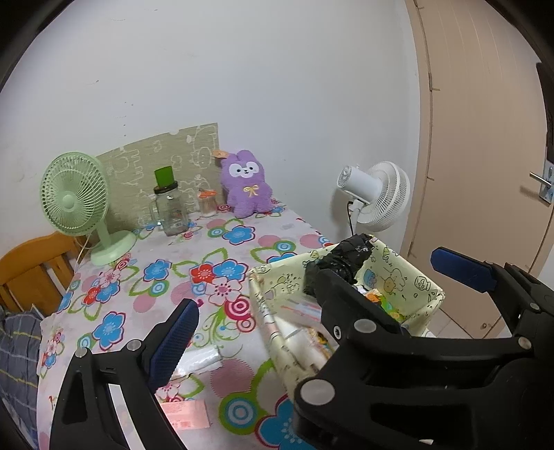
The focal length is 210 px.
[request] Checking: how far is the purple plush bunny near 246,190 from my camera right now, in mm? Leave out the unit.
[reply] 597
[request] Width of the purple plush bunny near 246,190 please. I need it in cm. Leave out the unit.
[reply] 12.7
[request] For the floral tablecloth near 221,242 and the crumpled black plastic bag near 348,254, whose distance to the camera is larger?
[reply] floral tablecloth
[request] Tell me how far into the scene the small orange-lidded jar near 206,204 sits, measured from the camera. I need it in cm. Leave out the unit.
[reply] 62.0
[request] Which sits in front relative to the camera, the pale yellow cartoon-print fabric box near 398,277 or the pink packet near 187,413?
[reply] pink packet
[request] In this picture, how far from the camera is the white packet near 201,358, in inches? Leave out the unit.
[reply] 9.3
